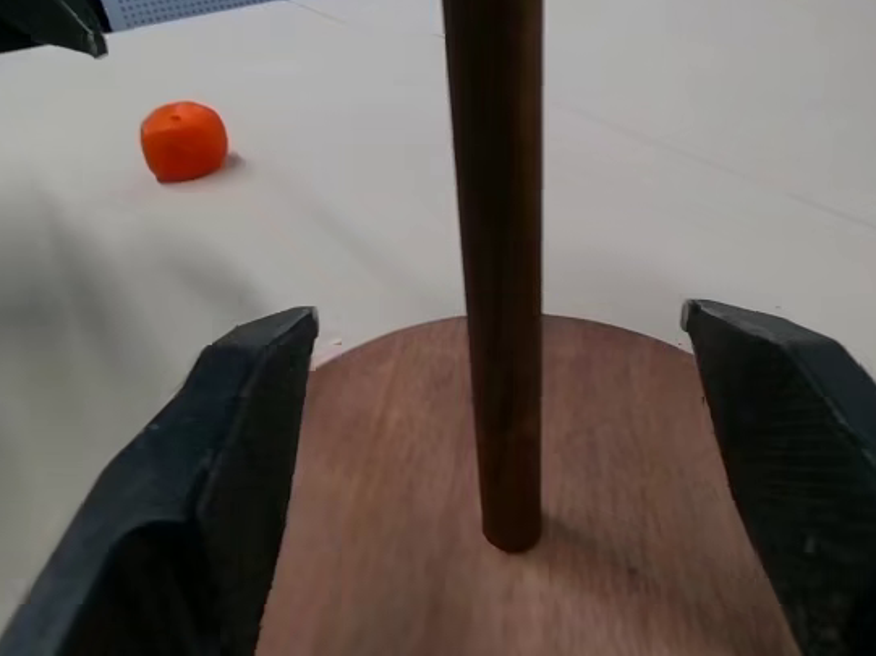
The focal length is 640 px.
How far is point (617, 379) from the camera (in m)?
0.160
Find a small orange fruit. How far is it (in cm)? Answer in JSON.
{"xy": [183, 138], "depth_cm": 31.5}
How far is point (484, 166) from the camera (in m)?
0.078
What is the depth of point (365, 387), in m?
0.166
